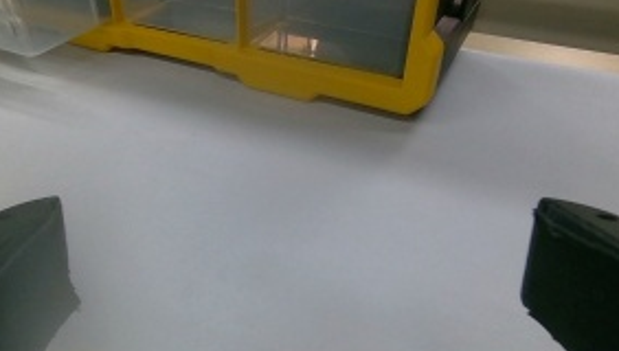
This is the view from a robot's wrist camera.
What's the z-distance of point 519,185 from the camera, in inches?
10.5 in
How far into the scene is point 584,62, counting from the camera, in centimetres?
40.3 cm
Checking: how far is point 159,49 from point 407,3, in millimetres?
189 mm
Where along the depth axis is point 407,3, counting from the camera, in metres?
0.278 m
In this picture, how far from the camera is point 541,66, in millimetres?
388 mm
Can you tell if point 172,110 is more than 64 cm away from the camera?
no
